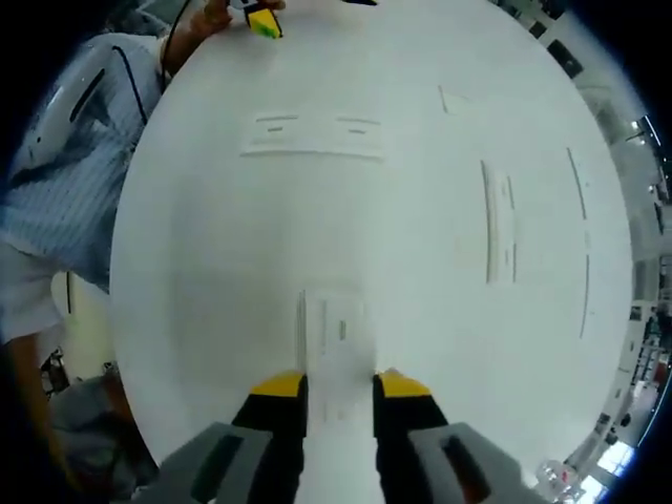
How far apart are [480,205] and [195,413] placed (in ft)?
0.959

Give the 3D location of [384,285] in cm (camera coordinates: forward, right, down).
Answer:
(13.9, 2.9, 1.0)

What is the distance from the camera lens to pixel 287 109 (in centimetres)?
13.8

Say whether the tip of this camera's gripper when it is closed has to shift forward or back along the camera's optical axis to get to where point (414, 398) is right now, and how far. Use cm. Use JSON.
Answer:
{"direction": "back", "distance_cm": 5.2}

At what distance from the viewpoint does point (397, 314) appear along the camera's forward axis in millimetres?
139

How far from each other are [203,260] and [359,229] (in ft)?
0.358

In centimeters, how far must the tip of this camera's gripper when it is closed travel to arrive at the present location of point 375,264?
6.1

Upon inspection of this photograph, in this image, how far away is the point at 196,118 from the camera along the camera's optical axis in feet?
0.439

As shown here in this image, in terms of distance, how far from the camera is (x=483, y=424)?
5.62 inches

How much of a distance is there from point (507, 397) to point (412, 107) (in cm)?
28.7

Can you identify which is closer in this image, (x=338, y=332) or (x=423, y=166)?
(x=338, y=332)

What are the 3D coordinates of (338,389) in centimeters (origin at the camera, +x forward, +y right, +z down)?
(11.8, 0.0, 7.1)

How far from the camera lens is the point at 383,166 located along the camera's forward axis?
0.461 feet

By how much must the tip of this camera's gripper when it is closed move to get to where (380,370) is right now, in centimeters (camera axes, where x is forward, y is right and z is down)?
(1.1, 1.7, 1.3)

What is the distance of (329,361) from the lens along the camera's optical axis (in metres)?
0.116

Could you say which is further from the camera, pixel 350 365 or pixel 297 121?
pixel 297 121

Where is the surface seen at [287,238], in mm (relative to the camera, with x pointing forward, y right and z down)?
(137, -33, -19)

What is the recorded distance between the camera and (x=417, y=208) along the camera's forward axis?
14.1cm

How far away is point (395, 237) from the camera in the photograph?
0.140 metres

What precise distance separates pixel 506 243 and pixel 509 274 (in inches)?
1.04

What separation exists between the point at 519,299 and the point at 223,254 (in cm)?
23.9

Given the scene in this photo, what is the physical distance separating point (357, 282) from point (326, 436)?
0.116 m

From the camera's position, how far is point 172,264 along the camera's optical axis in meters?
0.132

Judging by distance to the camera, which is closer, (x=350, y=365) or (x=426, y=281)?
(x=350, y=365)

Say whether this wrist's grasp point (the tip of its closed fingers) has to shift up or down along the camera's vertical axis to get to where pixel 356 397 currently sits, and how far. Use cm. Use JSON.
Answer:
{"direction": "down", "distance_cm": 2.4}
